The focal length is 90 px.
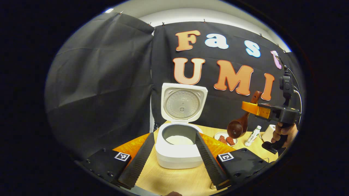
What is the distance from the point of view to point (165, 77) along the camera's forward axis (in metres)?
0.946

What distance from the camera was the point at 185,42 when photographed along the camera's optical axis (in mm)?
727

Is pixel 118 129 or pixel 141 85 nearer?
pixel 118 129

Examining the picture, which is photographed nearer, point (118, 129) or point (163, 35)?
point (118, 129)

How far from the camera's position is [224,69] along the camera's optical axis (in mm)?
614

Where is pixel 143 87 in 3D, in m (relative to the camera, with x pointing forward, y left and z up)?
(0.896, 0.321, 0.144)

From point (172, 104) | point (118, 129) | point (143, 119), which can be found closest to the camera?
point (172, 104)

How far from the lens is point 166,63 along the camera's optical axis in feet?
2.951

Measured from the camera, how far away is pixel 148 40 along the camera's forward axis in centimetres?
78.6

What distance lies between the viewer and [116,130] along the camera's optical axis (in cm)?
62.0

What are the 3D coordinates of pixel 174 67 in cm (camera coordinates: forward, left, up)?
(87.2, -0.6, 37.9)

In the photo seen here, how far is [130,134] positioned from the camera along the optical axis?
78.2cm

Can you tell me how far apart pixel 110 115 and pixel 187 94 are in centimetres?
62.0

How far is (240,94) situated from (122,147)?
820mm

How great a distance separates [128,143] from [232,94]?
787mm

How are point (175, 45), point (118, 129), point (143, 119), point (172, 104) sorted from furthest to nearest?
point (143, 119) > point (175, 45) > point (118, 129) > point (172, 104)

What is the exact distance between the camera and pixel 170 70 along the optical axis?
0.913m

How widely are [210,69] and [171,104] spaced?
1.695 ft

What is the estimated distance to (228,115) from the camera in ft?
2.200

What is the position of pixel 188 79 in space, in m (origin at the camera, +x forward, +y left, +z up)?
(0.812, -0.139, 0.212)

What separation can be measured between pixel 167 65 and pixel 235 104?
2.698 feet

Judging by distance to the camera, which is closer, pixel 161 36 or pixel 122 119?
pixel 122 119

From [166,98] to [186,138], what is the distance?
315 millimetres
